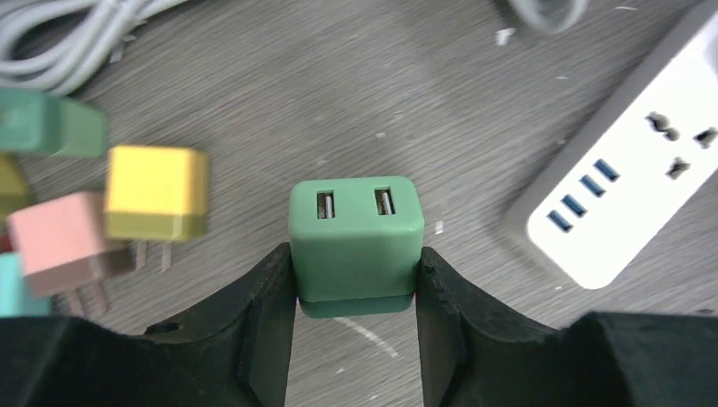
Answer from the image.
Need the closer of the surface at column 673, row 102 and the surface at column 420, row 393 to the camera.
(A) the surface at column 673, row 102
(B) the surface at column 420, row 393
(A)
How far off is the surface at column 449, row 238 from the surface at column 107, row 209?
(A) 175 mm
(B) 102 mm
(A)
How much distance lies between the surface at column 427, row 133 and the surface at column 283, row 31, point to point?
(A) 93 mm
(B) 54 mm
(A)
How far into the scene is the surface at column 107, row 209, counting from the camera?
(A) 417 mm
(B) 199 mm
(C) 288 mm
(B)
Distance from the surface at column 673, row 102 to the surface at column 420, row 393?
(A) 674 mm
(B) 355 mm
(C) 187 mm
(D) 98 mm
(C)
Range to the surface at column 427, row 133?
(A) 119 mm
(B) 211 mm
(B)
